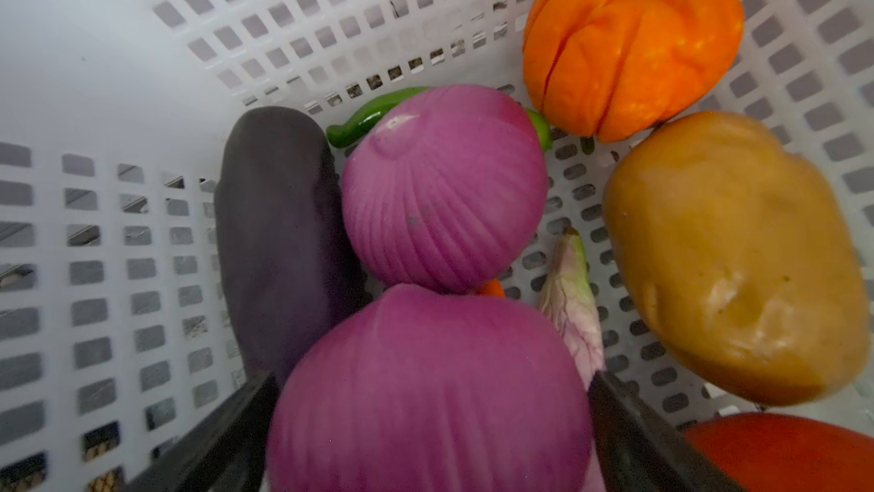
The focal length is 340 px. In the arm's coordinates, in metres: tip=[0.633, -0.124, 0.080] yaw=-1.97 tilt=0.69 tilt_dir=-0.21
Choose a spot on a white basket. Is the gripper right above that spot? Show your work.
White basket: pixel (121, 27)
Going straight down, the gripper lands at: (428, 391)
Offset right in the image ≈ -0.096 m
Offset up in the image ≈ 0.104 m
Image right, in the arm's axes = (cos(yaw), sin(yaw)) = (cos(-1.97), sin(-1.97)) = (-0.389, -0.921)
Image up, in the arm's axes = (-sin(yaw), cos(yaw)) = (0.921, -0.389)
Move = offset right × image right + offset up × image up = -0.096 × (-0.389, -0.921) + 0.104 × (0.921, -0.389) = (0.133, 0.048) m
Goal = tip + move = (0.633, -0.124) + (0.133, 0.048) = (0.766, -0.076) m
Length of the move = √(0.133² + 0.048²) = 0.141 m
Lined up (within 0.02 m)? 0.141 ≥ 0.02, so no
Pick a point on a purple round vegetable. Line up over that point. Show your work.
Purple round vegetable: pixel (444, 175)
Going straight down, the gripper lands at: (428, 391)
Offset right in the image ≈ 0.006 m
Offset up in the image ≈ 0.057 m
Image right, in the arm's axes = (cos(yaw), sin(yaw)) = (cos(-1.97), sin(-1.97)) = (-0.389, -0.921)
Image up, in the arm's axes = (-sin(yaw), cos(yaw)) = (0.921, -0.389)
Move = offset right × image right + offset up × image up = 0.006 × (-0.389, -0.921) + 0.057 × (0.921, -0.389) = (0.050, -0.028) m
Goal = tip + move = (0.633, -0.124) + (0.050, -0.028) = (0.683, -0.152) m
Length of the move = √(0.050² + (-0.028)²) = 0.057 m
Lined up to begin with (within 0.02 m)? 0.057 ≥ 0.02, so no
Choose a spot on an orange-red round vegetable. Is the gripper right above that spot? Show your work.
Orange-red round vegetable: pixel (634, 23)
Going straight down, the gripper lands at: (428, 391)
Offset right in the image ≈ 0.064 m
Offset up in the image ≈ 0.099 m
Image right, in the arm's axes = (cos(yaw), sin(yaw)) = (cos(-1.97), sin(-1.97)) = (-0.389, -0.921)
Image up, in the arm's axes = (-sin(yaw), cos(yaw)) = (0.921, -0.389)
Move = offset right × image right + offset up × image up = 0.064 × (-0.389, -0.921) + 0.099 × (0.921, -0.389) = (0.066, -0.097) m
Goal = tip + move = (0.633, -0.124) + (0.066, -0.097) = (0.699, -0.221) m
Length of the move = √(0.066² + (-0.097)²) = 0.117 m
Lined up (within 0.02 m)? 0.117 ≥ 0.02, so no
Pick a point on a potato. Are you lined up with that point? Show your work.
Potato: pixel (734, 252)
Going straight down, the gripper lands at: (428, 391)
Offset right in the image ≈ 0.088 m
Offset up in the image ≈ 0.036 m
Image right, in the arm's axes = (cos(yaw), sin(yaw)) = (cos(-1.97), sin(-1.97)) = (-0.389, -0.921)
Image up, in the arm's axes = (-sin(yaw), cos(yaw)) = (0.921, -0.389)
Move = offset right × image right + offset up × image up = 0.088 × (-0.389, -0.921) + 0.036 × (0.921, -0.389) = (-0.001, -0.095) m
Goal = tip + move = (0.633, -0.124) + (-0.001, -0.095) = (0.632, -0.219) m
Length of the move = √((-0.001)² + (-0.095)²) = 0.095 m
Lined up (within 0.02 m)? 0.095 ≥ 0.02, so no
